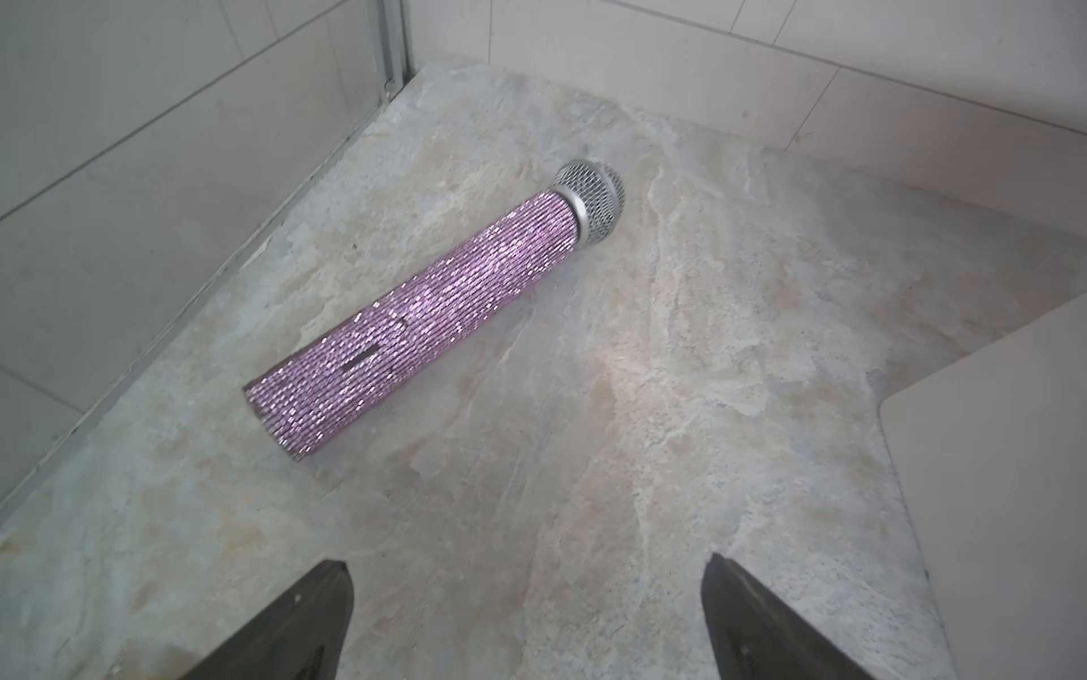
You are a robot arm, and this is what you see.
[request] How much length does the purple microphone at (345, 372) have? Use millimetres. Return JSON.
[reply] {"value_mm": 215}
